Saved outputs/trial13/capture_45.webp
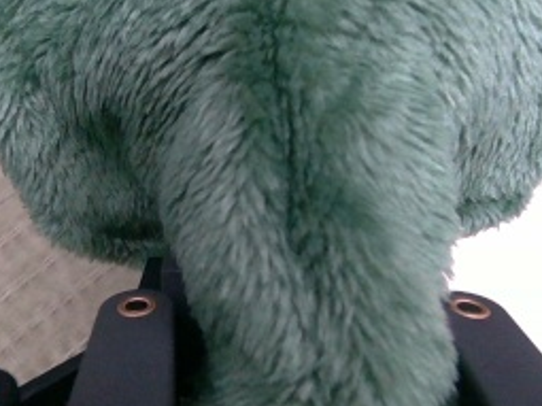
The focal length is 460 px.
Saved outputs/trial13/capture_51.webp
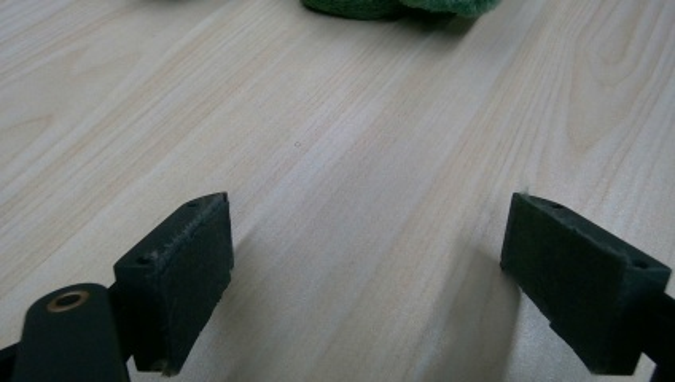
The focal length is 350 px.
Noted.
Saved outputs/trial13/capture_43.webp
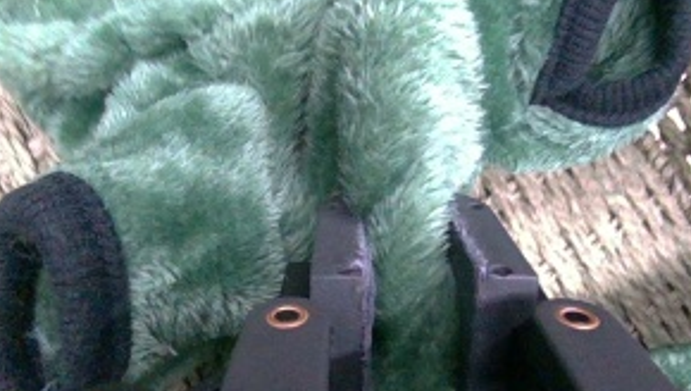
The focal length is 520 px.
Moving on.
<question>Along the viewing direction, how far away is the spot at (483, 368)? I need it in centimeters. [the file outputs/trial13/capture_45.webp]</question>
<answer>6.5 centimetres</answer>
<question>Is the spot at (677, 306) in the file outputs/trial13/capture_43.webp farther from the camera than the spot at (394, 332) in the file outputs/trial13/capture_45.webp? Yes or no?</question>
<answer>yes</answer>
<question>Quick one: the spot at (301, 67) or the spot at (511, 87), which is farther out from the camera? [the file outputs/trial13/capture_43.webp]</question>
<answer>the spot at (511, 87)</answer>
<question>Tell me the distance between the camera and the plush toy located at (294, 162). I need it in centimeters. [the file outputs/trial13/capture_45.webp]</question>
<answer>7.1 centimetres</answer>
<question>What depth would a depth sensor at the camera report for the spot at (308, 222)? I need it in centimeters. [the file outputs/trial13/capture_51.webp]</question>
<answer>11.0 centimetres</answer>
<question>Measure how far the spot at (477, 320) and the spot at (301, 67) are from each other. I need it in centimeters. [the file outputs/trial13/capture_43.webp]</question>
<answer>6.1 centimetres</answer>
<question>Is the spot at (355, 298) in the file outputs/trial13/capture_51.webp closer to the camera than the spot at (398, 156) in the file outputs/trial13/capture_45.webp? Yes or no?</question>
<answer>no</answer>
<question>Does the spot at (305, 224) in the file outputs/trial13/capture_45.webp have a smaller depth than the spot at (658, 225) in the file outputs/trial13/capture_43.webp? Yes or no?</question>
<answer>yes</answer>
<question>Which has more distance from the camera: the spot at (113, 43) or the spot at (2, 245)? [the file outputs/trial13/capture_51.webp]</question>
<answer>the spot at (113, 43)</answer>
